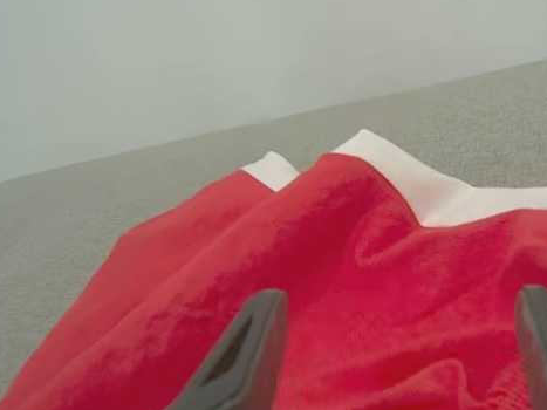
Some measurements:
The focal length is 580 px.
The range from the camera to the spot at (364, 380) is 6.9 in.
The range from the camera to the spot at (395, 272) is 8.2 in.
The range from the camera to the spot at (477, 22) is 20.2 in.
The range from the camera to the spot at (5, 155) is 33.3 in.
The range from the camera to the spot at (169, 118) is 27.9 in.
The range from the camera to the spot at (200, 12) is 24.6 in.
